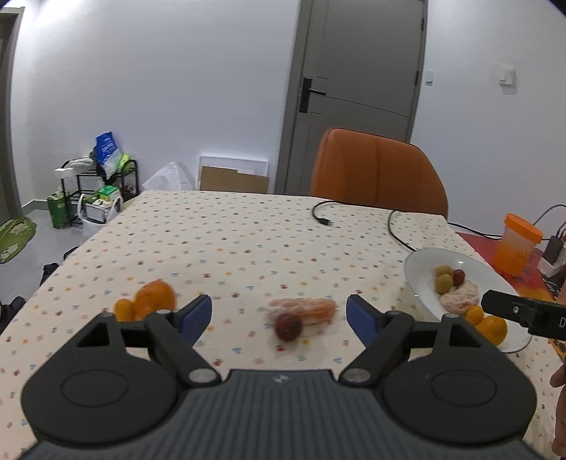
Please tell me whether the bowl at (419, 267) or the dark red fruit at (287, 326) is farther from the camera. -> the bowl
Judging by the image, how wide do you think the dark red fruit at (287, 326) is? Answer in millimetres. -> 24 millimetres
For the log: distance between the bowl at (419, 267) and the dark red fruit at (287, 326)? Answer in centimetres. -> 20.8 centimetres
